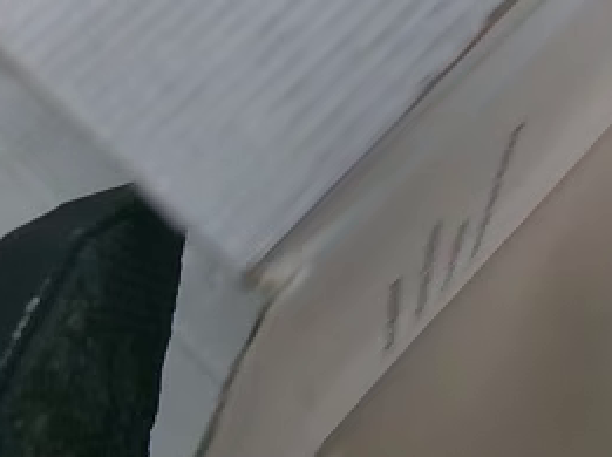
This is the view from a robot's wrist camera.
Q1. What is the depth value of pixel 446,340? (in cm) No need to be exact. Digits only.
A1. 16

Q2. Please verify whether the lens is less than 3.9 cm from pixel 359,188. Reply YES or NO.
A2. NO

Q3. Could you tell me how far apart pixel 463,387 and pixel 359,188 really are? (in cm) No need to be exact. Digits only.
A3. 8

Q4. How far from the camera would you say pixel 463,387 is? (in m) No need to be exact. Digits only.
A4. 0.16

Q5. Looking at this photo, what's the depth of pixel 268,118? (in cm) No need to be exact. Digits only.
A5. 8

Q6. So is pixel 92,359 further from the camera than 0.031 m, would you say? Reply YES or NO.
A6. YES

